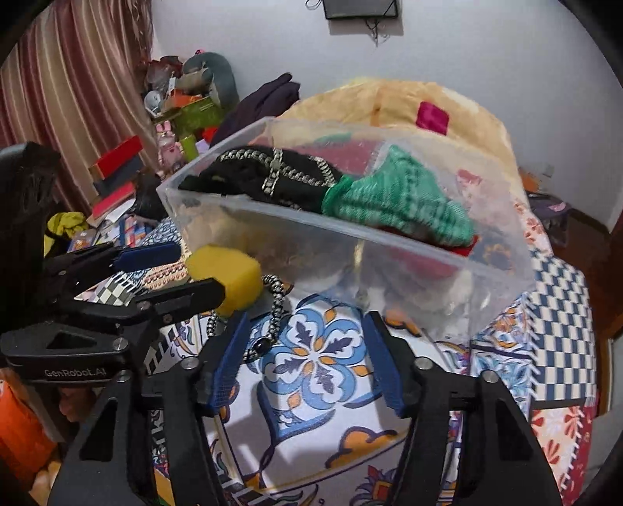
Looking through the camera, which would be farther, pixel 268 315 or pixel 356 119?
pixel 356 119

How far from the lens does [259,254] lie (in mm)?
168

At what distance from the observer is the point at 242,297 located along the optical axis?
14.5 cm

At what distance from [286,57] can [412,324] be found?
5.419ft

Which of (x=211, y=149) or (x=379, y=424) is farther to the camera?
(x=211, y=149)

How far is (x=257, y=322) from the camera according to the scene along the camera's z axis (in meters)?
0.165

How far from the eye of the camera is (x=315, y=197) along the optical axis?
0.145m

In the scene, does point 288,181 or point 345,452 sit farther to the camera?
point 288,181

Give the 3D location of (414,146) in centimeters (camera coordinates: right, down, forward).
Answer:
(10.8, -11.0, 20.1)

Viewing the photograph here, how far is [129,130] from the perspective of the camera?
1.228m

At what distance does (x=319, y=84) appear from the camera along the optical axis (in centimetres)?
121.9

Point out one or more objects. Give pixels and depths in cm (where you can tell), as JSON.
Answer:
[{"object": "clear plastic box", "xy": [389, 257]}, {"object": "braided cord", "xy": [273, 311]}, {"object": "yellow sponge", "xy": [226, 273], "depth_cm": 14.6}]

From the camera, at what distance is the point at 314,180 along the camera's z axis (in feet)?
0.496

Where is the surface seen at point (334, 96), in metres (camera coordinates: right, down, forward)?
(0.087, -0.468, 0.581)

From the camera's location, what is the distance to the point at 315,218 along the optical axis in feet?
0.385

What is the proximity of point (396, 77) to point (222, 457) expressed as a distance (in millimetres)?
1558

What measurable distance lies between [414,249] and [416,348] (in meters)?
0.078

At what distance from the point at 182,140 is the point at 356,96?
0.769m
